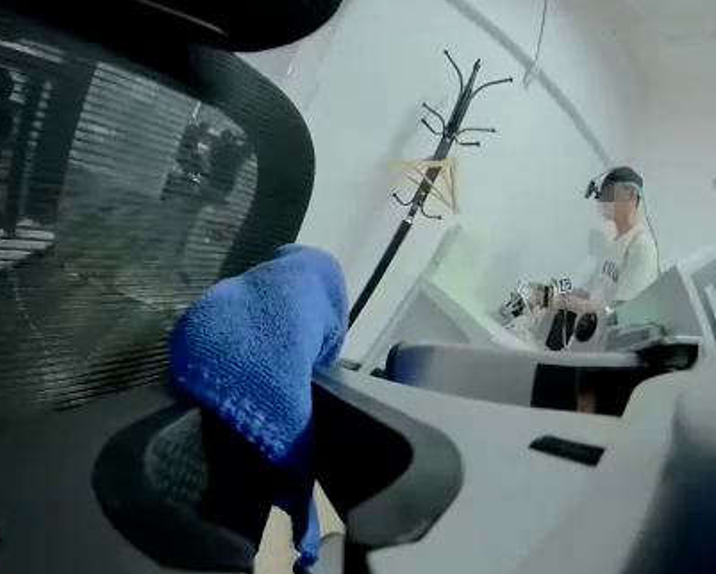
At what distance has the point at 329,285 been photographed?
111 millimetres

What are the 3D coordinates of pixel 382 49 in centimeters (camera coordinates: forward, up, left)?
(98.9, 105.8, -19.2)

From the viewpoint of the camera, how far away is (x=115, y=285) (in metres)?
0.112

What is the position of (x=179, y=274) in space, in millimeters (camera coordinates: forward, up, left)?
(151, 5, 116)

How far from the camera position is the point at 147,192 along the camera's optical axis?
0.110m

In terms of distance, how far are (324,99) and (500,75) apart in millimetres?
1021

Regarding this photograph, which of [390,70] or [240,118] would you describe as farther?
[390,70]

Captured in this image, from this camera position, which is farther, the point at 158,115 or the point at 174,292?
the point at 174,292

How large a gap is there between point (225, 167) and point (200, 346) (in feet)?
0.441

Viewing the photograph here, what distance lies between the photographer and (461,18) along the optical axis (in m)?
1.023

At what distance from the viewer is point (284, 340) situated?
8.2 cm

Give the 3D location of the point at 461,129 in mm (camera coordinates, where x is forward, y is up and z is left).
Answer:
(1107, 665, -497)

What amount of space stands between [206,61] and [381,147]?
122.1 cm

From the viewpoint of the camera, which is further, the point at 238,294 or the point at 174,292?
the point at 174,292

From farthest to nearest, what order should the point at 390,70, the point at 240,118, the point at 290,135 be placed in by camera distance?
1. the point at 390,70
2. the point at 290,135
3. the point at 240,118

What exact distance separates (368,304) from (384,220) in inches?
18.83

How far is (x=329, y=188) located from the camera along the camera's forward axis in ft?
3.925

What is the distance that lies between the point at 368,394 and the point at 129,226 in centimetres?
14.3

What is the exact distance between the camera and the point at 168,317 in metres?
0.152

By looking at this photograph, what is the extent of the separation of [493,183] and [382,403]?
168.7 centimetres

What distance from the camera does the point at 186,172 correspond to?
12.7 centimetres

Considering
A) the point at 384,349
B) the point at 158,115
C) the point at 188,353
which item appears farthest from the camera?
the point at 384,349

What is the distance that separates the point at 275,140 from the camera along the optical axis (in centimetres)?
17.0
